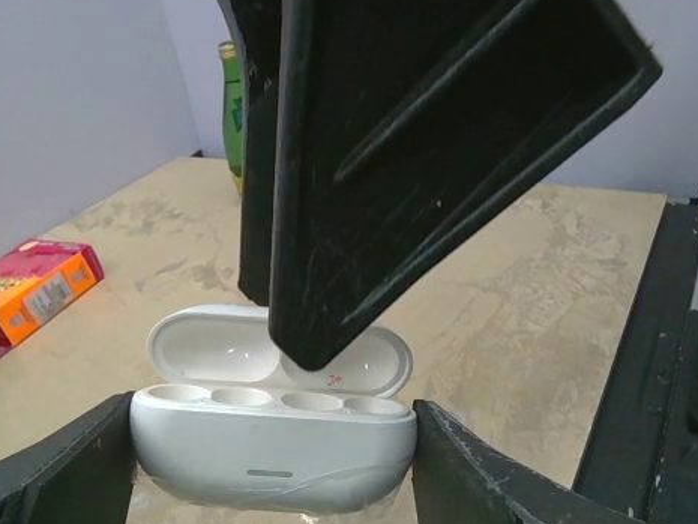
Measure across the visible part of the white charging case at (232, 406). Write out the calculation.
Real span: about 6.4 cm
Opposite edges: (133, 398), (414, 421)
Span in the image = sqrt((414 - 133)^2 + (421 - 398)^2) = 282 px
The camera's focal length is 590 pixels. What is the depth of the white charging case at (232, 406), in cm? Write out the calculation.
Depth = focal length * real span / span in the image = 590 * 6.4 / 282 = 13.4 cm
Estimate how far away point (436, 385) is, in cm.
42.7
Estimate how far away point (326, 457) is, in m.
0.128
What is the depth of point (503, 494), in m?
0.088
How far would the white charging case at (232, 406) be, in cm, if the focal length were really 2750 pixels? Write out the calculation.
Depth = focal length * real span / span in the image = 2750 * 6.4 / 282 = 62.4 cm
